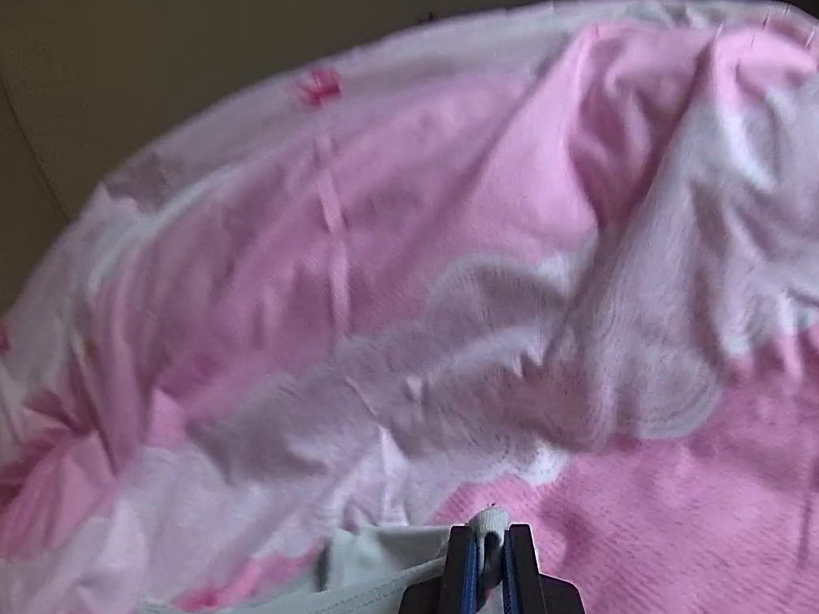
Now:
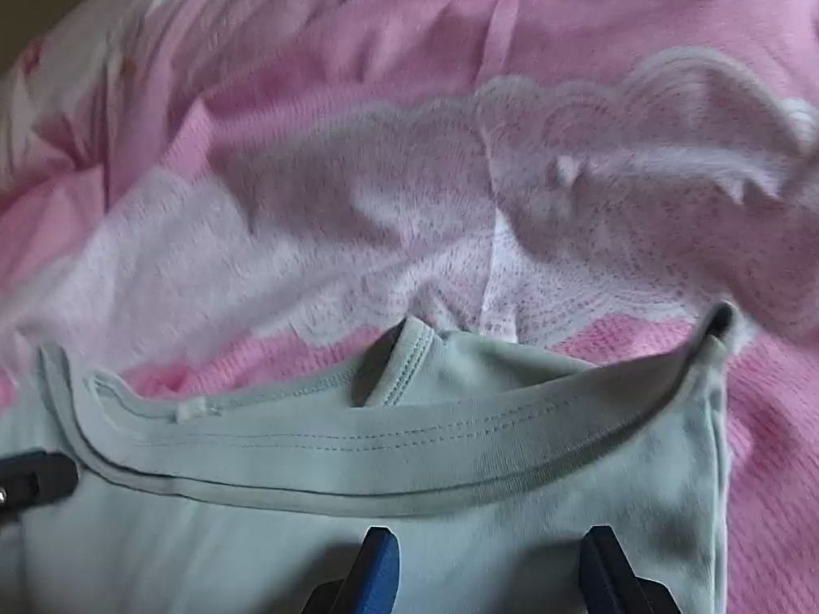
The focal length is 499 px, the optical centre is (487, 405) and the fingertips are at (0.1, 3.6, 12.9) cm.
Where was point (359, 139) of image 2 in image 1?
[277, 405]
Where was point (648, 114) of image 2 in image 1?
[450, 323]
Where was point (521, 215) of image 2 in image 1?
[395, 428]
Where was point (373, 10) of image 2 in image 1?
[252, 287]
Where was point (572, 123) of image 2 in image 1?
[403, 352]
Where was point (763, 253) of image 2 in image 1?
[551, 402]
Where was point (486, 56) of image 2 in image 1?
[335, 313]
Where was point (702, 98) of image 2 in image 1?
[480, 296]
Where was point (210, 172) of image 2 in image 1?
[187, 441]
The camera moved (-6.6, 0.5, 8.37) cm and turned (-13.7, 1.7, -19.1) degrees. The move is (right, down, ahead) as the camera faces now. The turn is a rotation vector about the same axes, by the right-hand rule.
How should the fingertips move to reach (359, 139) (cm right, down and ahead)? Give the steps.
Same point in image 1: (277, 405)
Lens distortion: large, but it has little effect on this depth
With the camera's turn undone = (277, 405) rotated by (13.7, -1.7, 19.1) degrees = (282, 208)
Parallax in x = 282 − 359 = -77 px
Pixels from centre = 282 − 487 = -205 px
Depth = (focal length × move right − pixels from centre × move ahead) ÷ parallax = (499 × (-6.6) − (-205) × 8.37) ÷ (-77) = (-3293.4 − (-1715.85)) ÷ (-77) = -1577.55 ÷ (-77) = 20.5 cm
Right of the camera ≈ -6.0 cm
Down from the camera ≈ -12.6 cm
Offset = (right, down, depth) − fingertips = (-6.0, -12.6, 20.5) − (0.1, 3.6, 12.9) = (-6.1, -16.2, 7.6) cm
Between the fingers? no
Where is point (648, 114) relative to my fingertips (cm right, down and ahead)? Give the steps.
Same point in image 1: (450, 323)
Lens distortion: too large to triangulate
Depth ≈ 16.3 cm
Right of the camera ≈ 6.3 cm
Down from the camera ≈ -11.4 cm
Offset = (right, down, depth) − fingertips = (6.3, -11.4, 16.3) − (0.1, 3.6, 12.9) = (6.2, -15.0, 3.4) cm
Between the fingers? no
